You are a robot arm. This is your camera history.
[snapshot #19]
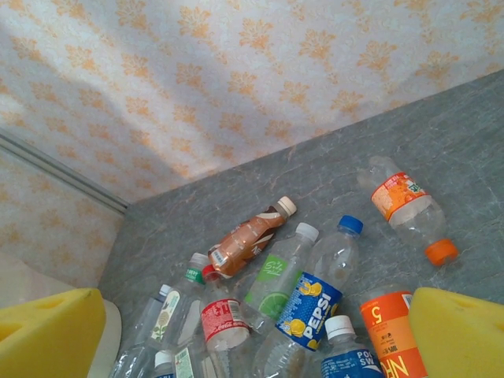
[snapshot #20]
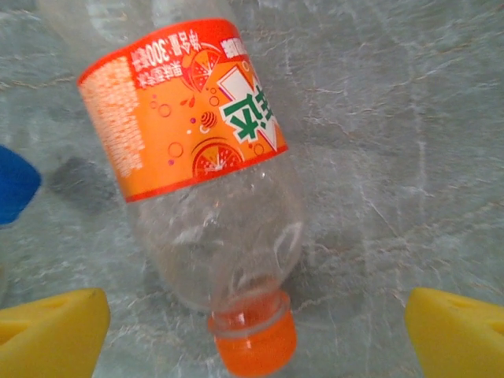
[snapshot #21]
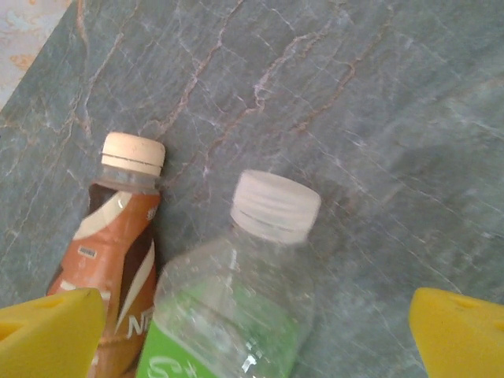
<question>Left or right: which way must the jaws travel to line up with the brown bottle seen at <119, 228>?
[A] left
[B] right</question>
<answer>[A] left</answer>
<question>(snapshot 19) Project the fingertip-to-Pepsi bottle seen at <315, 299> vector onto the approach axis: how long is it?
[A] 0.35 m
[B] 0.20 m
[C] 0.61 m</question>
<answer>[B] 0.20 m</answer>
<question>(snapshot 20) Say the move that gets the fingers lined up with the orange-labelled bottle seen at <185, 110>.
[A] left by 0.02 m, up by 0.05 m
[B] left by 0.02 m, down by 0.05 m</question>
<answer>[A] left by 0.02 m, up by 0.05 m</answer>
